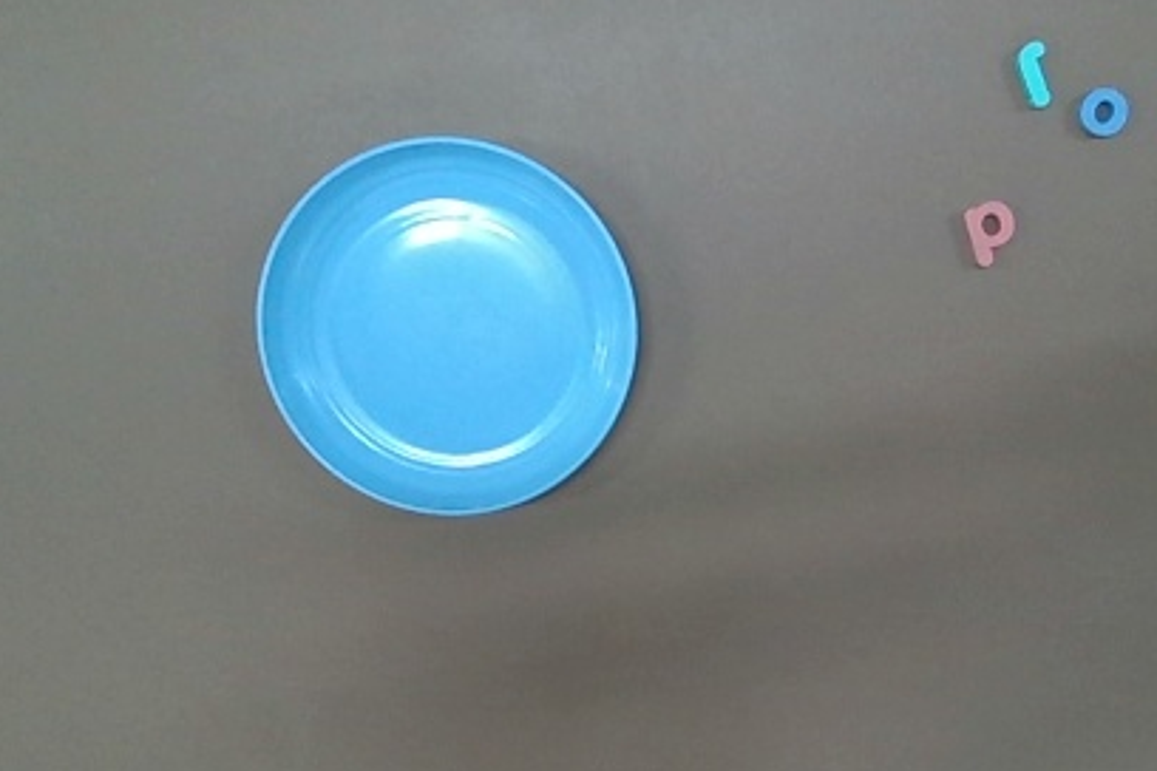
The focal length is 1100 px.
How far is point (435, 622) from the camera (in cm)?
62.9
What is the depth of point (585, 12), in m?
0.567
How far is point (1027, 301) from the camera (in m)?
0.602
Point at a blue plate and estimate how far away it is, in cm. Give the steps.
Location: (443, 296)
Opposite edges: (259, 325), (636, 325)
Size in pixels = 636 - 259 = 377 px
Real size ≈ 19.7 cm
Depth = focal length * real size / size in pixels = 1100 * 19.7 / 377 = 57.5 cm
